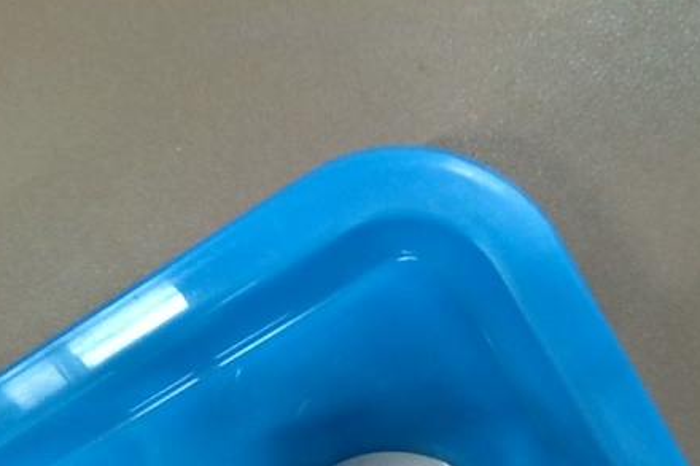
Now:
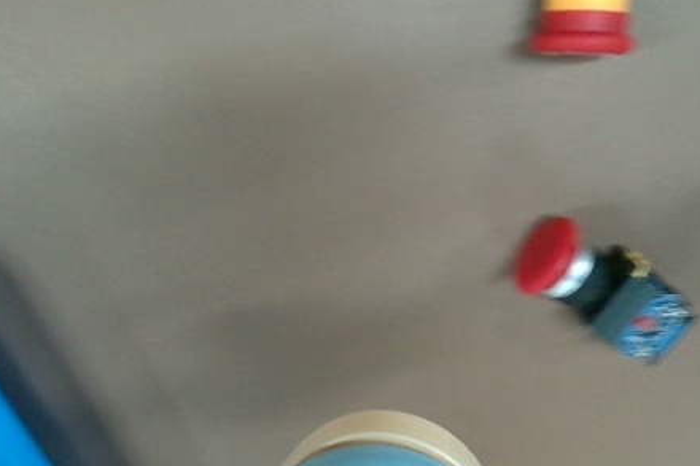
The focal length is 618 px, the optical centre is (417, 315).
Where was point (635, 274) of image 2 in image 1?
out of view
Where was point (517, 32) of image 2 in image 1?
out of view
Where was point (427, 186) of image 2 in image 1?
out of view
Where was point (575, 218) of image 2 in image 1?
out of view
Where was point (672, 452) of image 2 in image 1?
out of view
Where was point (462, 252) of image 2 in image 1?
out of view
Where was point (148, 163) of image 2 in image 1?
out of view
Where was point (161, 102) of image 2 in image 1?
out of view
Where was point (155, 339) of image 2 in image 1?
out of view
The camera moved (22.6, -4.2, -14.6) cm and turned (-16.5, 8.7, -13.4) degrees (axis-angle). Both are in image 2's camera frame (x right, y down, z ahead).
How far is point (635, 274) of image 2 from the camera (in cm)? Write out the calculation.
In image 1: out of view, so can't triangulate
Estimated depth ≈ 27.0 cm
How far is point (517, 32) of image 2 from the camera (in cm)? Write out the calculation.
In image 1: out of view, so can't triangulate
Estimated depth ≈ 25.0 cm
